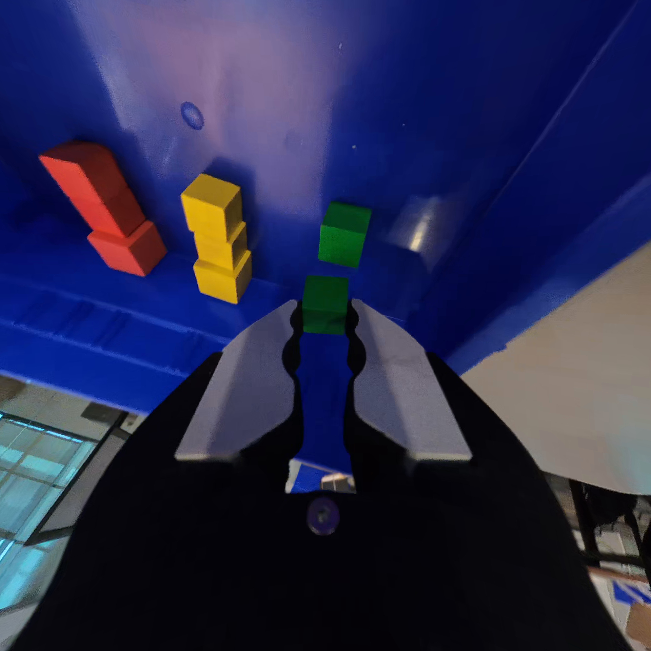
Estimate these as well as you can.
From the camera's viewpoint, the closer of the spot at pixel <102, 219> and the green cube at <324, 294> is the green cube at <324, 294>.
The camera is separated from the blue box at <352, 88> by 0.094 m.
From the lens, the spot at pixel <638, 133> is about 0.062 m away.
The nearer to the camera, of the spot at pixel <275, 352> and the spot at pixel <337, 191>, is the spot at pixel <275, 352>.
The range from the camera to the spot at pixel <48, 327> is 0.157 m.
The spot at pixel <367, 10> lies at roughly 0.079 m from the camera.
